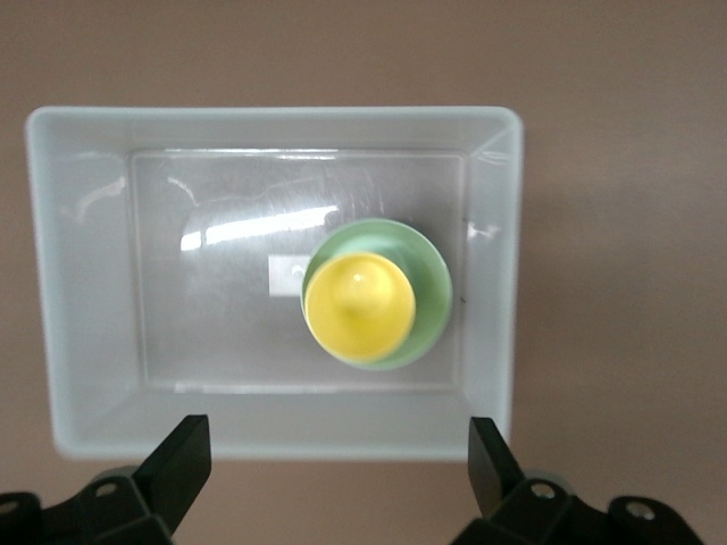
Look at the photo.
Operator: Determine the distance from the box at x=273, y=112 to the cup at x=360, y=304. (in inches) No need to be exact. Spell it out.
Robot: Five inches
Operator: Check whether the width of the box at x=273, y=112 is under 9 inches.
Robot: No
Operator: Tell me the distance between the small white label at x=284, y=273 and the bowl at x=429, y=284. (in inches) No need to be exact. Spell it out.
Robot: Five inches
